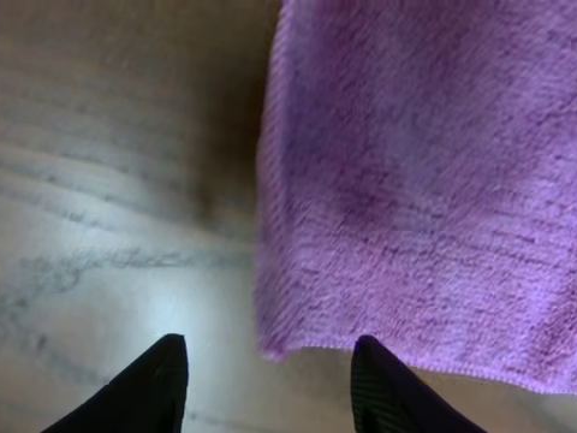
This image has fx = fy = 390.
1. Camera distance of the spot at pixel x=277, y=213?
126 mm
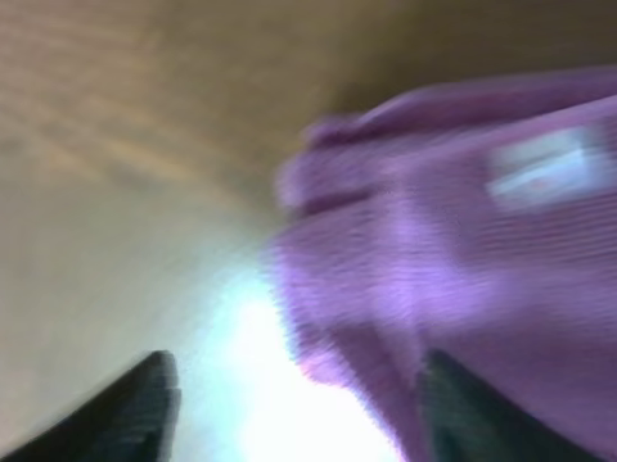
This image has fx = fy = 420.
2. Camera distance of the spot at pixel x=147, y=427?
77 mm
